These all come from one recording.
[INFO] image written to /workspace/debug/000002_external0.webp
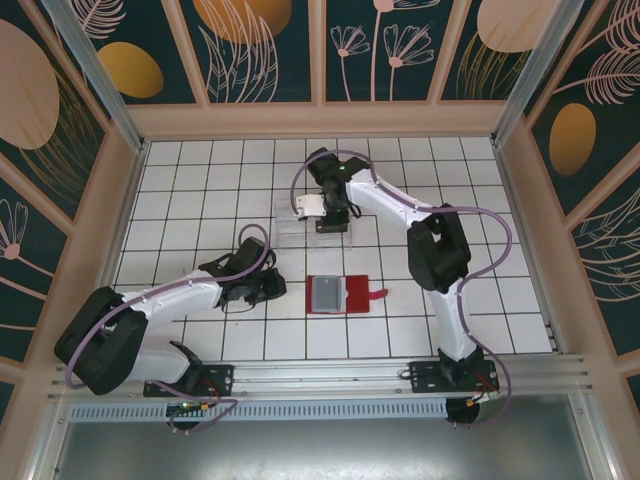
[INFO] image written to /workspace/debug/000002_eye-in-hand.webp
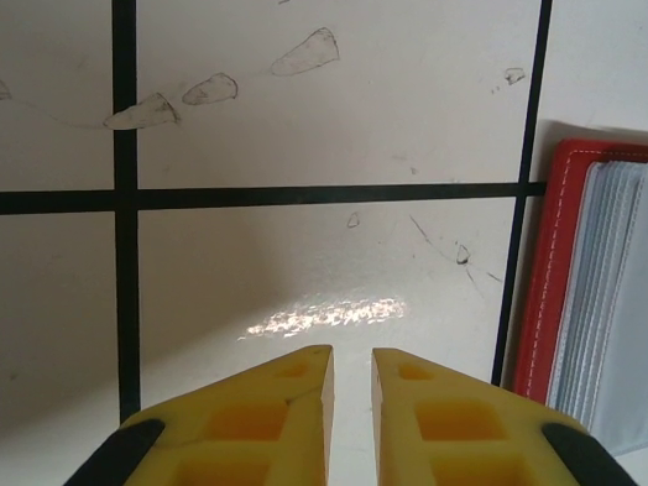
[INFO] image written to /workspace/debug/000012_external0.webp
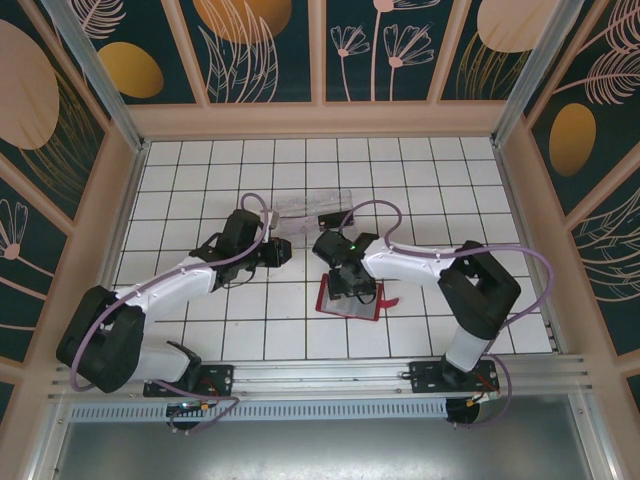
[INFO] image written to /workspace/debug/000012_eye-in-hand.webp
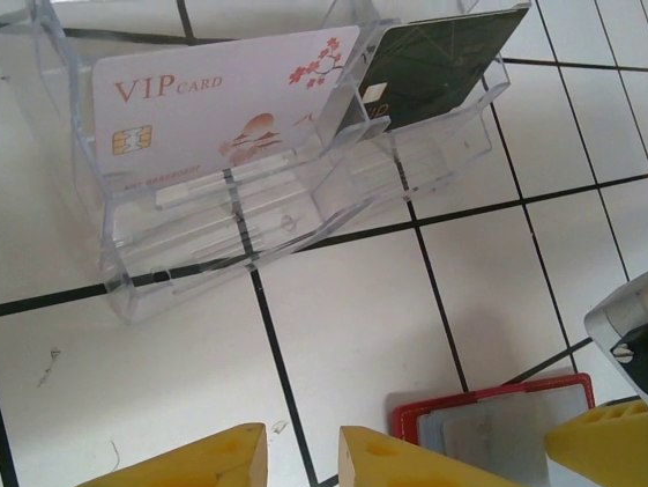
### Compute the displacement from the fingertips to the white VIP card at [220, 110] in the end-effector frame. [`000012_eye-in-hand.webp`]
Looks like 0.025m left, 0.057m up and 0.076m forward.

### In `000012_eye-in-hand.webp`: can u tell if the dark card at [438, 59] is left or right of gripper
Right, as far as I can tell.

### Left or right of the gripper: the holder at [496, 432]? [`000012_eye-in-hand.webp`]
That's right.

